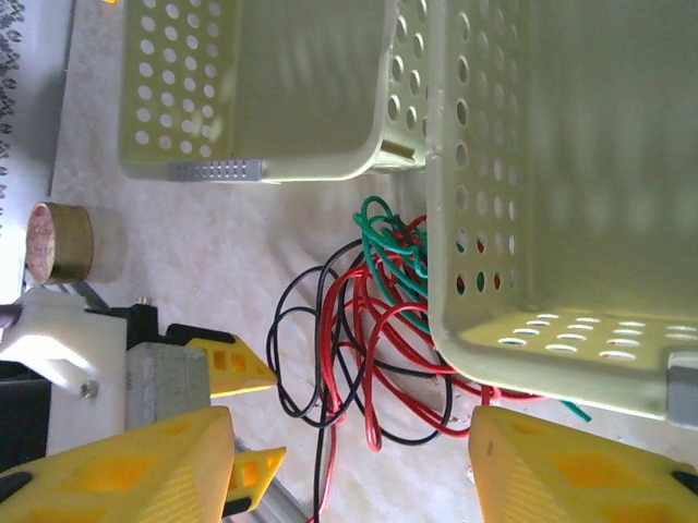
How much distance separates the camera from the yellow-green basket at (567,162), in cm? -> 18.7 centimeters
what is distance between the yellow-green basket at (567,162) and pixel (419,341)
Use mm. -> 115 millimeters
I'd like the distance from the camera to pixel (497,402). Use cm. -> 21.0 centimeters
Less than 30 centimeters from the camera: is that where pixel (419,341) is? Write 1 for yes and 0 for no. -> 1
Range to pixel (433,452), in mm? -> 231 millimeters
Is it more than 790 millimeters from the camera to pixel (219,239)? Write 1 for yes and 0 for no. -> 0
